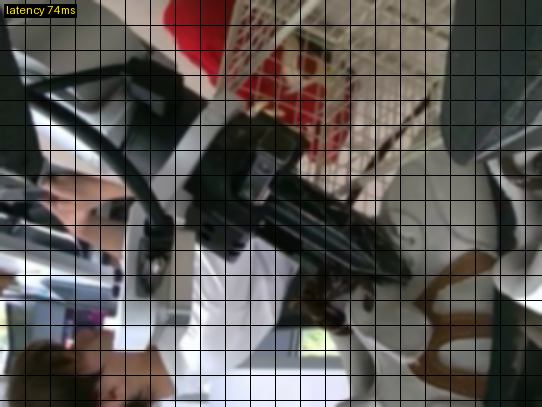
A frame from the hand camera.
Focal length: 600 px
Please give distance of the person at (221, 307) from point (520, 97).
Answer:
0.905m.
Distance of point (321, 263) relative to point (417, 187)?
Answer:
0.052m.
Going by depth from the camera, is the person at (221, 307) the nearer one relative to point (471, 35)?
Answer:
No.
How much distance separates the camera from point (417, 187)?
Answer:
0.248m.
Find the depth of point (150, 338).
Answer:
0.237m.
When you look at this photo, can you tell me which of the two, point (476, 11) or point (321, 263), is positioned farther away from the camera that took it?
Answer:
Point (321, 263).
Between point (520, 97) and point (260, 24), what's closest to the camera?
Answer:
Point (520, 97).
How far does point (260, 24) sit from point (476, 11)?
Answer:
0.281m.
